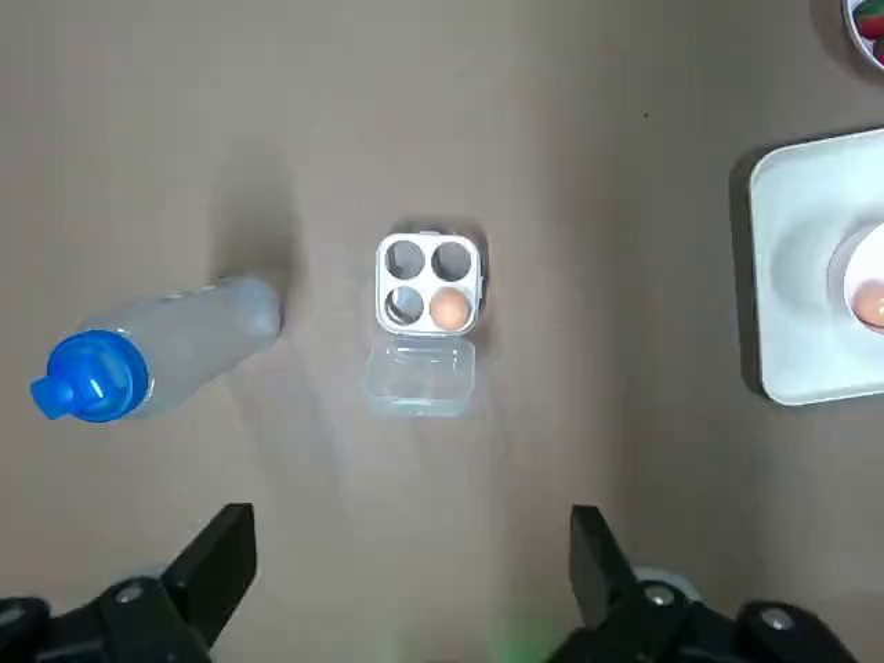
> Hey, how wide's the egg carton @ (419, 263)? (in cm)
About 10.7 centimetres, judging by the image.
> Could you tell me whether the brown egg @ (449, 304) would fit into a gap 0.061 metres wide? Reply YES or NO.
YES
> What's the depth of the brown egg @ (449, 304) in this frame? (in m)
About 0.534 metres from the camera.
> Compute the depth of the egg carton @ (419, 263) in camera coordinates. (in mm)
553 millimetres.
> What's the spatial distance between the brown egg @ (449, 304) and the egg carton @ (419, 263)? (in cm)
Estimated: 5.7 centimetres.
